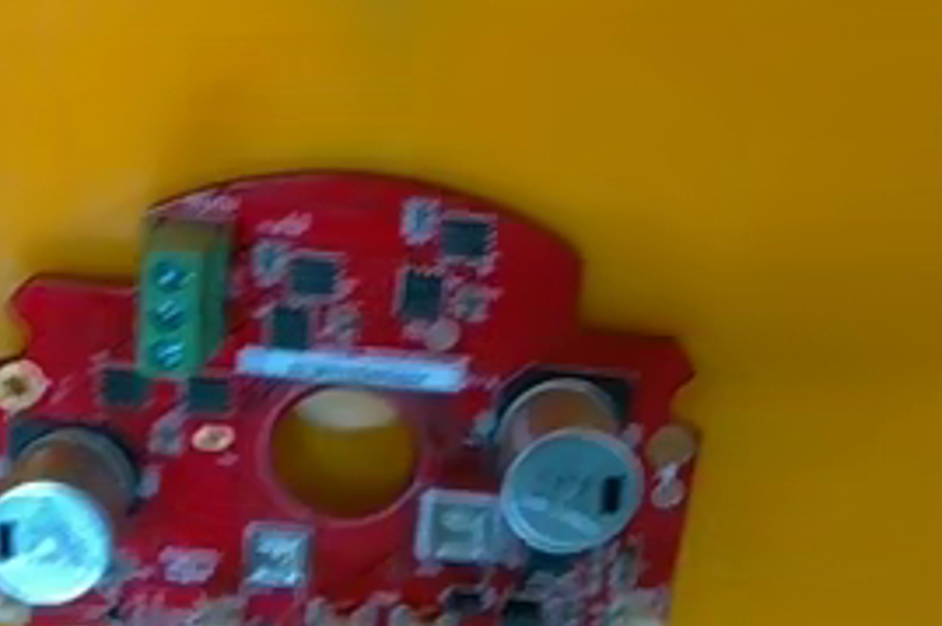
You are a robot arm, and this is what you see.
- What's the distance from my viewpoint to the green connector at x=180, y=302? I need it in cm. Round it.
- around 16 cm
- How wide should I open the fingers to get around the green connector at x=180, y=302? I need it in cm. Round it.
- around 1 cm
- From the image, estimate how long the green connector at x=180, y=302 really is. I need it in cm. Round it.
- around 2 cm
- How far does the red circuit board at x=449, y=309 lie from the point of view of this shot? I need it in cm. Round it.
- around 17 cm
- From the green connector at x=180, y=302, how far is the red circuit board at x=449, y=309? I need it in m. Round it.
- around 0.03 m
